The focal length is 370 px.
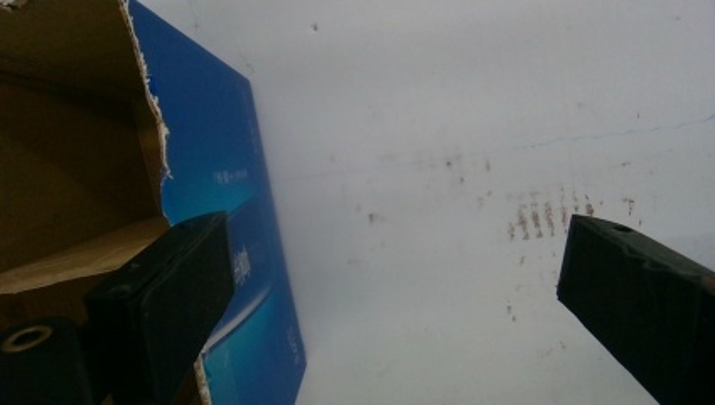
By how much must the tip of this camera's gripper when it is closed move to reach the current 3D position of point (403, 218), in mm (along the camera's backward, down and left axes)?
(-191, 5, -29)

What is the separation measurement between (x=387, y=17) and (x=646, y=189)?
253mm

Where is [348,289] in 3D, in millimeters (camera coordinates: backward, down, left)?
(-315, 74, 8)

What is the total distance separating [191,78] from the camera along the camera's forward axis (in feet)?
0.580

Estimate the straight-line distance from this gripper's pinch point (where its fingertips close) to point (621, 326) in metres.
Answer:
0.062

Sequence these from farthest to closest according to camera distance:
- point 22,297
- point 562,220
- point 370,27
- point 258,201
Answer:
point 562,220 > point 370,27 > point 258,201 > point 22,297

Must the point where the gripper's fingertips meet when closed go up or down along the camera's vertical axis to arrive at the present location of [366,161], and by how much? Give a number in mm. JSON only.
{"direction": "up", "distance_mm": 42}

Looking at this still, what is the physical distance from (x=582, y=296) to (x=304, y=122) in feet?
0.808

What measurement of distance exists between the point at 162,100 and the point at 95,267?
70mm

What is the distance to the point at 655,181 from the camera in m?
0.298

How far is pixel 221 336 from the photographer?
17.0cm

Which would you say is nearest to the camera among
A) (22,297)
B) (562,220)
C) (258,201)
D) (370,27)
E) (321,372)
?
(22,297)

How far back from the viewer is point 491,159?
296 mm

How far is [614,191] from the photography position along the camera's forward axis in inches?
11.78

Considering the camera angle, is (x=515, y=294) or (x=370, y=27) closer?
(x=370, y=27)

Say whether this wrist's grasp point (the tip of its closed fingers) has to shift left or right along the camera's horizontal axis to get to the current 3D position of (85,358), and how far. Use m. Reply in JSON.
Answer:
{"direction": "left", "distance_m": 0.050}

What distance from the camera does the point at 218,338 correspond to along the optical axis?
0.166 m

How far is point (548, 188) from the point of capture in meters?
0.299

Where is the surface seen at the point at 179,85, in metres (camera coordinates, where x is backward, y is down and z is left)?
(-0.163, -0.053, 0.080)

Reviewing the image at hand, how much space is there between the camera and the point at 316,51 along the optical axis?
0.286 metres

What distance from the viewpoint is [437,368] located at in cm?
32.5

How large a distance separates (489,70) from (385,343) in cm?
24.4

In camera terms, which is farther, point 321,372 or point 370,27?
point 321,372

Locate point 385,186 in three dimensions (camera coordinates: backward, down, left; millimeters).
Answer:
(-301, -14, -22)

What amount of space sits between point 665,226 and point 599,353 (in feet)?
0.402

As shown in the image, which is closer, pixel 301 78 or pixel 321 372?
pixel 301 78

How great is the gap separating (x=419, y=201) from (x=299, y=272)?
0.118 metres
